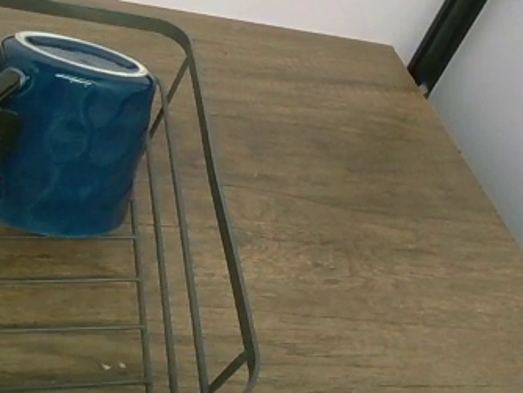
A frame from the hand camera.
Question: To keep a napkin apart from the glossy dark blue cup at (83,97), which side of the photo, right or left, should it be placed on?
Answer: Right.

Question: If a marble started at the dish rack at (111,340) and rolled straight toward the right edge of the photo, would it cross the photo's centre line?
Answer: Yes.

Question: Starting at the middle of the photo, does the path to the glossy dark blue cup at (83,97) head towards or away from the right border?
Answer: Away from.

